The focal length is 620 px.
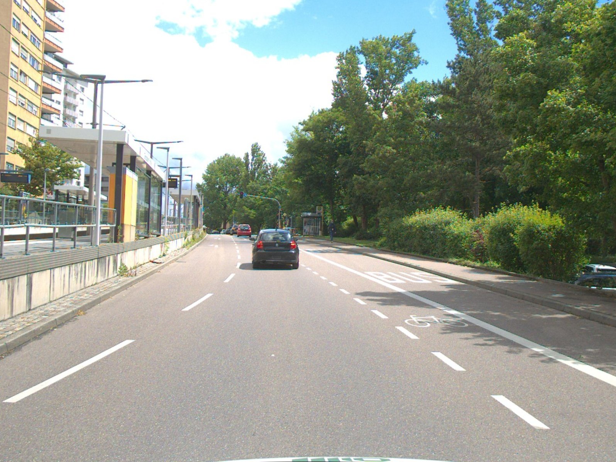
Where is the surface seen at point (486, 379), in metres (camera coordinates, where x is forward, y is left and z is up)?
(6.48, -1.86, -1.47)

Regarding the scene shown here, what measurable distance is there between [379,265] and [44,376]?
2016cm

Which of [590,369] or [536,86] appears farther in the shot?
[536,86]

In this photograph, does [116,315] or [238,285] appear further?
[238,285]

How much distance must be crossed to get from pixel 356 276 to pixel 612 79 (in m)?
10.5

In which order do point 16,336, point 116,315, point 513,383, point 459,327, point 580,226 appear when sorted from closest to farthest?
point 513,383 < point 16,336 < point 459,327 < point 116,315 < point 580,226

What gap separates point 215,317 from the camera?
34.9ft

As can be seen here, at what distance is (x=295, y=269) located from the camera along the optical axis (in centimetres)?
2288

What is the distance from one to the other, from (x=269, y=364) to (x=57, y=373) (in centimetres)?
223

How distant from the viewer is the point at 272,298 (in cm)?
1369

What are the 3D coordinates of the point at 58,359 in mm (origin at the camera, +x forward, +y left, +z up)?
(7167, 2869, -1413)

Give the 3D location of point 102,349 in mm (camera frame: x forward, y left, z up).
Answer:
(7762, 2564, -1408)

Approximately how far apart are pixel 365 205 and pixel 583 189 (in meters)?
42.6

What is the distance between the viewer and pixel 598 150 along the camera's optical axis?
502 inches

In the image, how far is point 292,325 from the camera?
9720 mm

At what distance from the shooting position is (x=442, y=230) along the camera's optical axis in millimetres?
28250

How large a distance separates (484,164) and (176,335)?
30.8 m

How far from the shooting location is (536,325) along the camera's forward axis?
10131mm

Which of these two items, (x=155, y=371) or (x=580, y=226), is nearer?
(x=155, y=371)

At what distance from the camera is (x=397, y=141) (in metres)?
38.9

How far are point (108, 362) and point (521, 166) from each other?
13.9 metres

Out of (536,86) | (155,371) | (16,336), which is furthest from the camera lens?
(536,86)

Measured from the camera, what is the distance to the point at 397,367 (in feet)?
23.2
